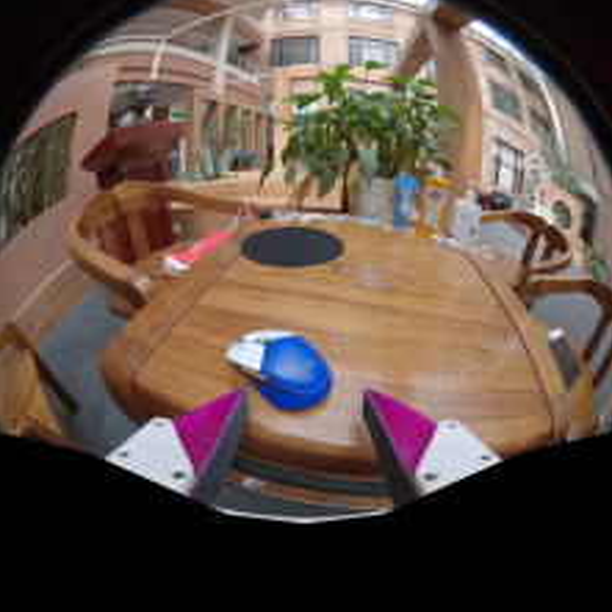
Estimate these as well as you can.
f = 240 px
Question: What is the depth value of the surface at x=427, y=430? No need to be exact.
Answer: I'd estimate 10 centimeters.

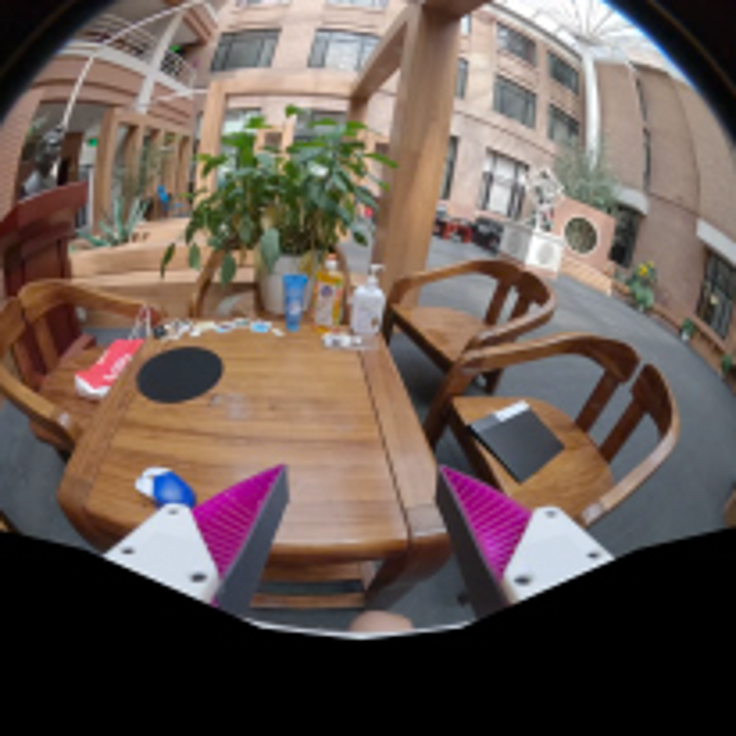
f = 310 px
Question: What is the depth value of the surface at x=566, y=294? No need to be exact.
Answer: I'd estimate 412 centimeters.

